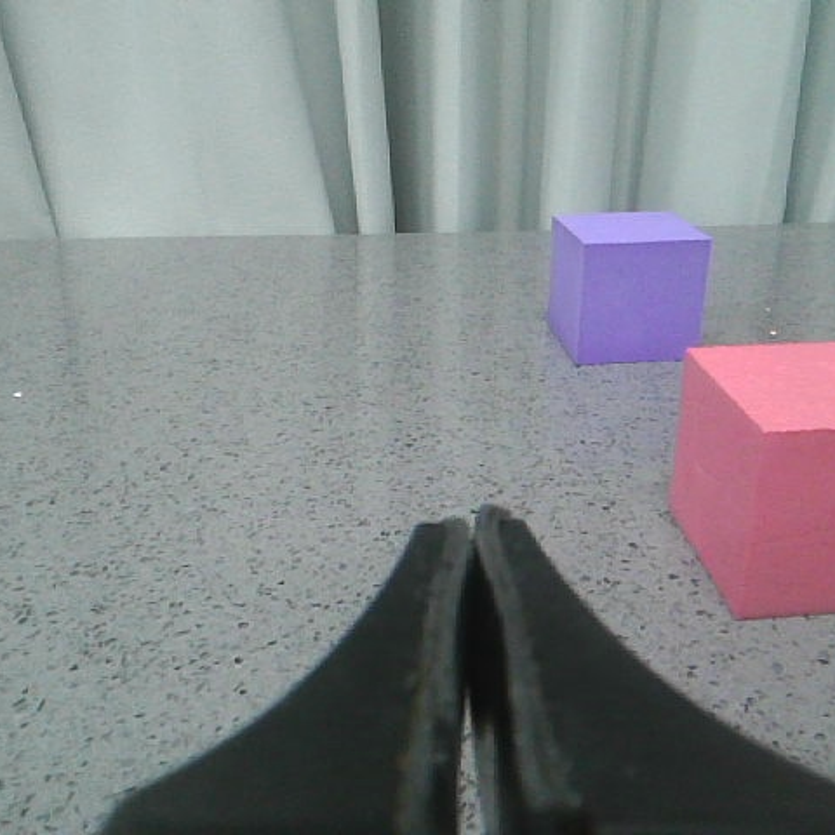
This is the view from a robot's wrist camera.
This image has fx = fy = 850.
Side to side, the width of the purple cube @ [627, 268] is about 3 in.
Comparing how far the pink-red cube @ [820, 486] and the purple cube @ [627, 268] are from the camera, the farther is the purple cube.
